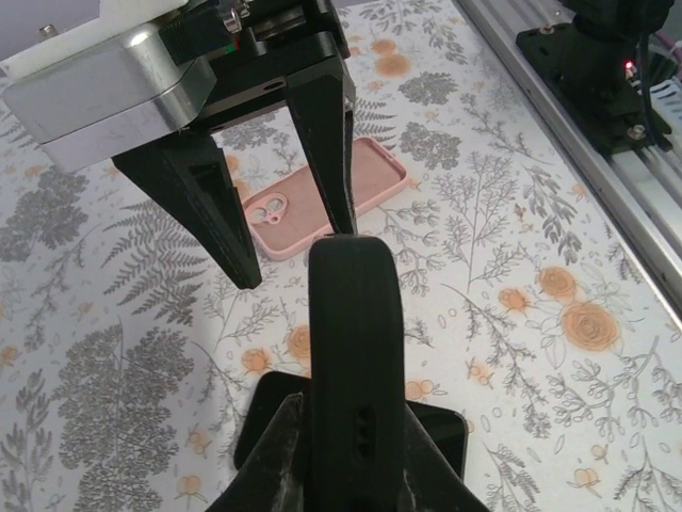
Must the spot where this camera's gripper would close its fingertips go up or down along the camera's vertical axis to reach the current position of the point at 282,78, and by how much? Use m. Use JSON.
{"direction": "up", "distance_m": 0.097}

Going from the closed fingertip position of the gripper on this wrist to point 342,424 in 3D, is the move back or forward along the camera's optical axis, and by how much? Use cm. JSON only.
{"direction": "back", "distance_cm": 3.1}

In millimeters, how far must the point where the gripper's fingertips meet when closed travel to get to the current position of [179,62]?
92

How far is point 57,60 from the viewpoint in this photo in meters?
0.11

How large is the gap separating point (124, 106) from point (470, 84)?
468mm

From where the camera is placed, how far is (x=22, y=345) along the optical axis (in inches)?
14.65

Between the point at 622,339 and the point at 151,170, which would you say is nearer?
the point at 151,170

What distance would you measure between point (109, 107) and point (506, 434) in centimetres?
29.9

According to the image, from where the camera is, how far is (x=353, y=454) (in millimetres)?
64

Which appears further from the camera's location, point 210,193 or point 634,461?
point 634,461

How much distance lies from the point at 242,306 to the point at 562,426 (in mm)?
248

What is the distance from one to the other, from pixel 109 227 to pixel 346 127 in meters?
0.34

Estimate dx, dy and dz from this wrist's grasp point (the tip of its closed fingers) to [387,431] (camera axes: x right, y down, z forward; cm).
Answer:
(0.5, -1.0, -3.1)

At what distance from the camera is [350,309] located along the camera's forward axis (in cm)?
6.7

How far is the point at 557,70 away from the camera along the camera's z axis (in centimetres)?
48.7

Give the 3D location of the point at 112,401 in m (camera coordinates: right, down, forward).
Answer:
(-0.170, 0.108, 0.339)

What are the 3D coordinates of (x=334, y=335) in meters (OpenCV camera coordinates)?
(-0.001, 0.011, 0.066)

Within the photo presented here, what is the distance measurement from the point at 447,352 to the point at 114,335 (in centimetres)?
26.3

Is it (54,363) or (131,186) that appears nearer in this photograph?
(54,363)

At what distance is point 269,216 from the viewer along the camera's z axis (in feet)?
1.38

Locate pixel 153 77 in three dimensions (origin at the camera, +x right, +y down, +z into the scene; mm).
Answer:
(-44, -42, 107)

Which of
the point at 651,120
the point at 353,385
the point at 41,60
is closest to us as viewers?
the point at 353,385

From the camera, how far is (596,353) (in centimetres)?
33.1

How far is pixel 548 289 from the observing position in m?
0.36

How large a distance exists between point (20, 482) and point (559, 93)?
57.2 centimetres

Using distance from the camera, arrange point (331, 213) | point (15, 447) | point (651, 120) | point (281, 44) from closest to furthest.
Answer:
point (281, 44), point (331, 213), point (15, 447), point (651, 120)

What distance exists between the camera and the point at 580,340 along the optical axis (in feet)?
1.11
